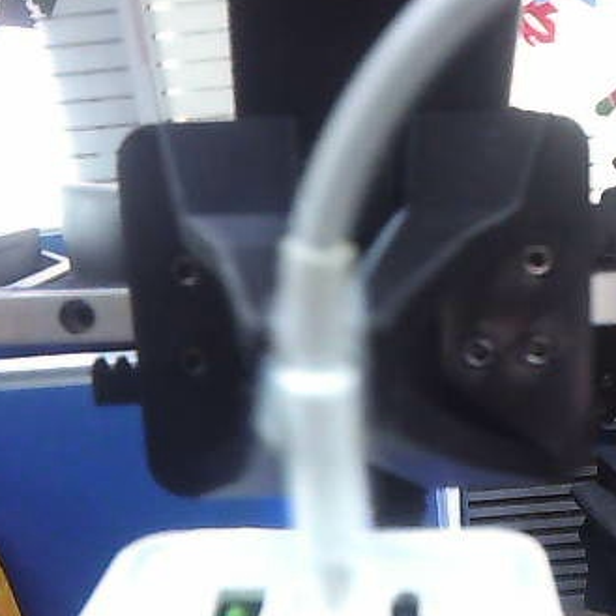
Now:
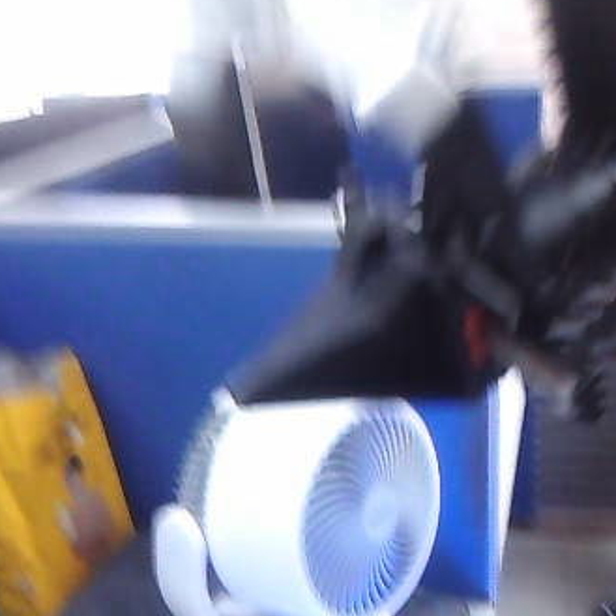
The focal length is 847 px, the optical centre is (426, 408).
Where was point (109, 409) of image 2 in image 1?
[18, 571]
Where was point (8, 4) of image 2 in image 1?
out of view
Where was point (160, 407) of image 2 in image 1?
[76, 562]
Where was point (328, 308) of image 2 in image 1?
moved
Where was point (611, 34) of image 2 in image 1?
moved
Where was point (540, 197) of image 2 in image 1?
moved
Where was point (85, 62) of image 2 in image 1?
out of view
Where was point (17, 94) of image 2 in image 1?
out of view
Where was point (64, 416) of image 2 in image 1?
out of view
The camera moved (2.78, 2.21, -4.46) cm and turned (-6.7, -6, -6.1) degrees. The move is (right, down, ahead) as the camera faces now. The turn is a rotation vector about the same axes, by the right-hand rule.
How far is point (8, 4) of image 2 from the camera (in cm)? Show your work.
In image 1: out of view, so can't triangulate
Estimated depth ≈ 202.4 cm
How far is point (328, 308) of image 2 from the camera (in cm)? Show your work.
In image 1: it moved, so can't triangulate
Estimated depth ≈ 30.6 cm
